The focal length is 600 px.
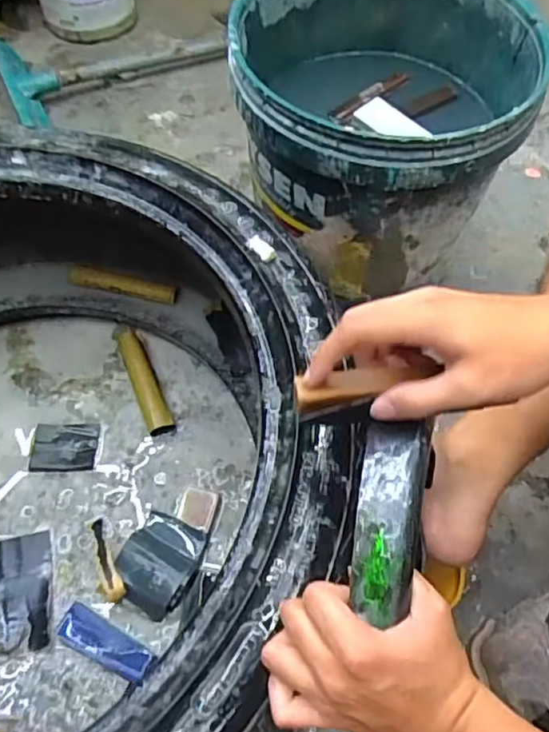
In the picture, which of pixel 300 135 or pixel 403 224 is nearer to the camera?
pixel 300 135

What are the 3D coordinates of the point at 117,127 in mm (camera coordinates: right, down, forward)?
(-254, -385, 990)

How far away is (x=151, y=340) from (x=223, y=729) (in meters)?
0.506

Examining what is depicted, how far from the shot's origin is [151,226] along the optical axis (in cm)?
57.5

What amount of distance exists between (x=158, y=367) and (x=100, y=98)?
55.9cm

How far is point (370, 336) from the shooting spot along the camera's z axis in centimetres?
32.7

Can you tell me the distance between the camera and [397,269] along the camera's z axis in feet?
2.170

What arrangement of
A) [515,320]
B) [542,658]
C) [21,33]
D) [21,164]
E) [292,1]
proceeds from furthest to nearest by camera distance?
[21,33] → [292,1] → [21,164] → [542,658] → [515,320]

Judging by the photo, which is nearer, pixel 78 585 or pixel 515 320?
pixel 515 320

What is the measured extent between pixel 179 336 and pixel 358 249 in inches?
9.78

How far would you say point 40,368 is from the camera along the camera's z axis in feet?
2.482

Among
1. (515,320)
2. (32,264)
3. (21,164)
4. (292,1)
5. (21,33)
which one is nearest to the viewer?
(515,320)

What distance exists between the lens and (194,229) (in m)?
0.548

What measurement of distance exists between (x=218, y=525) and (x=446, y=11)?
0.625 meters

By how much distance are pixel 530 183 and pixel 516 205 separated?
0.194 ft

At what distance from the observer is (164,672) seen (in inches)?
14.35

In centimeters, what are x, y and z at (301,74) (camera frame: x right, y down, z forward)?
(3.4, -34.9, 72.6)

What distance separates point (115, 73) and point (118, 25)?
0.129m

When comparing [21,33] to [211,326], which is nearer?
[211,326]

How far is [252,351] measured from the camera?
19.74 inches

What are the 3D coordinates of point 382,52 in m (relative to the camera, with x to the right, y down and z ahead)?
(0.132, -0.380, 0.730)

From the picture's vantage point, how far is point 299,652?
13.19 inches

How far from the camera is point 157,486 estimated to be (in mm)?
669
